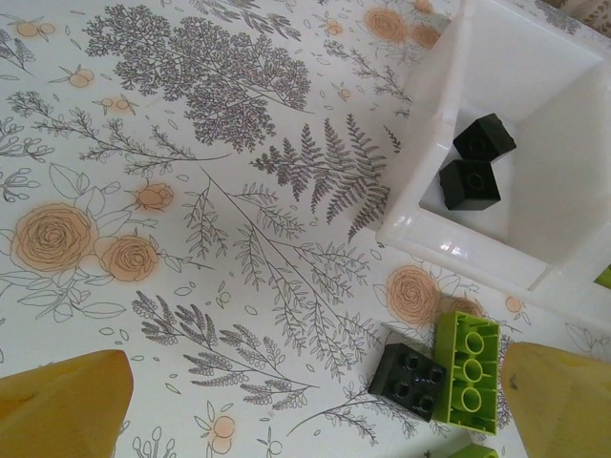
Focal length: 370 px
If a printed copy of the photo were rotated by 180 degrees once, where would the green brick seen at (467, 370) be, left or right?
left
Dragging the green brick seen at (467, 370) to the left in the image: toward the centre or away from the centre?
toward the centre
